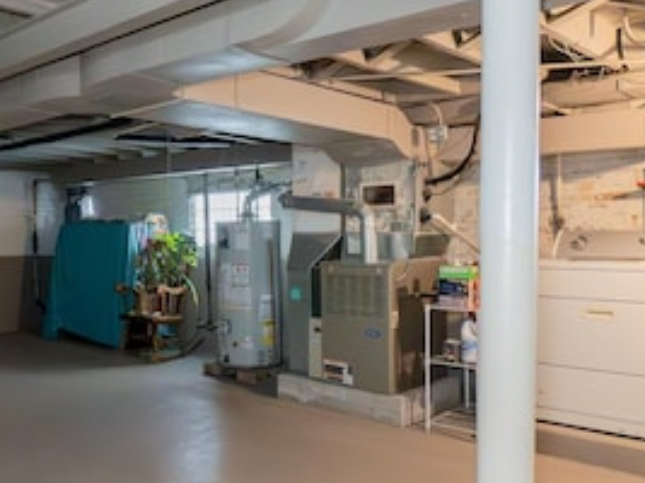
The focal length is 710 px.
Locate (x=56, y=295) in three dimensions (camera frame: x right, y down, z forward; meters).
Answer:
(-3.29, 0.66, 8.27)

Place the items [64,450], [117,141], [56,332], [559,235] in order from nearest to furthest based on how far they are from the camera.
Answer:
[64,450] < [559,235] < [117,141] < [56,332]

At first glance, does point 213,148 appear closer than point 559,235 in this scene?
No

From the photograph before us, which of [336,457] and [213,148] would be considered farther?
[213,148]

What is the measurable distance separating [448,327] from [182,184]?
13.1 feet

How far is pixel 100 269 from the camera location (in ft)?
25.7

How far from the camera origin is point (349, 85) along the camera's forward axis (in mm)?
4915

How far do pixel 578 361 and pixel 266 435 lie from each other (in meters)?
1.90

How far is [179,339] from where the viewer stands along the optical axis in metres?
8.15

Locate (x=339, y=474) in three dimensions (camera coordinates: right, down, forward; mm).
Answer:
(63, 1261, 3892)

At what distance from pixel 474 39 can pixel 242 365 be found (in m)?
3.39

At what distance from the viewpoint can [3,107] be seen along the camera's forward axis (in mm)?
3920

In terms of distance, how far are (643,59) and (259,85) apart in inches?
79.0

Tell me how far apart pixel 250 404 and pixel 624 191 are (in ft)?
9.85

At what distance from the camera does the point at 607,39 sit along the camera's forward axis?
13.2 ft

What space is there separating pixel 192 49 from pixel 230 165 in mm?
4274

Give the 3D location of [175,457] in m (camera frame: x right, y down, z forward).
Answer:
(-0.86, 1.26, 3.99)

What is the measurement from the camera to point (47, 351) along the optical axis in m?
7.38

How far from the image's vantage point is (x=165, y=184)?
8629 mm

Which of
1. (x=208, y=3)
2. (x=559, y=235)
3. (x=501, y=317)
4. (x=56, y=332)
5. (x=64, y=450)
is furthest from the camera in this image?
(x=56, y=332)

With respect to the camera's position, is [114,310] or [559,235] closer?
[559,235]

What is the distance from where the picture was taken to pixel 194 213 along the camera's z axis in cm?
845

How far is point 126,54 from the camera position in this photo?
321 centimetres
